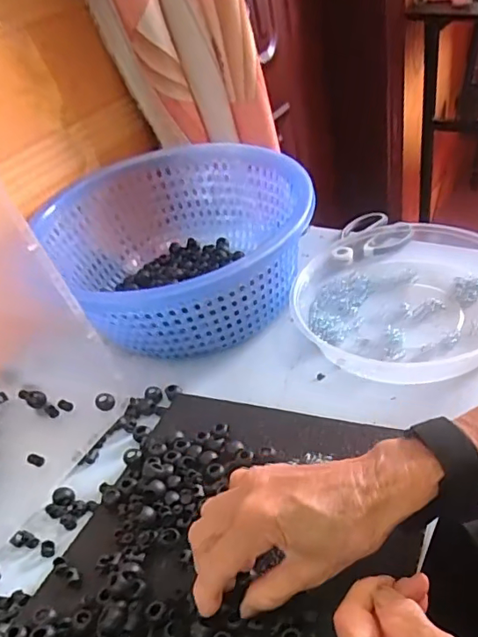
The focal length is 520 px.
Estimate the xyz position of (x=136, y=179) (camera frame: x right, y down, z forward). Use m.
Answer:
(-0.098, -0.135, 0.685)

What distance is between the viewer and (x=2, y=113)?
60.6 centimetres

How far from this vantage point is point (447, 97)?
197.9cm

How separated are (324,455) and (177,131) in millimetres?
455

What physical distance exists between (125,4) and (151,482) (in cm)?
47.0

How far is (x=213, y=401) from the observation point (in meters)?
0.481

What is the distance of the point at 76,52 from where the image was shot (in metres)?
0.672

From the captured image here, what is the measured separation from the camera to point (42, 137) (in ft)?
2.111

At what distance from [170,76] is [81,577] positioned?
525mm

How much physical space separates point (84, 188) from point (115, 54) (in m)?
0.150

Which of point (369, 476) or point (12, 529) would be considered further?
point (12, 529)

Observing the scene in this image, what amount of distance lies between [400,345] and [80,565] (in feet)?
1.082

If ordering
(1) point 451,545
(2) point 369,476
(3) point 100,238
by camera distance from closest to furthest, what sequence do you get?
(2) point 369,476, (1) point 451,545, (3) point 100,238

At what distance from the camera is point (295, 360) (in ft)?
1.681

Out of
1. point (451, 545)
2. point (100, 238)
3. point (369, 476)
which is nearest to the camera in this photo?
point (369, 476)

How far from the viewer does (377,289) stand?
57.3 cm

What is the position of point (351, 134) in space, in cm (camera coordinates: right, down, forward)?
(39.7, -54.7, 183.1)

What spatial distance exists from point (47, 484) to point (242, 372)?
0.188 metres

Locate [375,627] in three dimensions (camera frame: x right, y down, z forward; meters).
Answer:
(0.070, 0.163, 0.232)

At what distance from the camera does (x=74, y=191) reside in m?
0.659

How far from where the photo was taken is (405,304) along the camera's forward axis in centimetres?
53.4

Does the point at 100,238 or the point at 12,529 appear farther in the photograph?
the point at 100,238
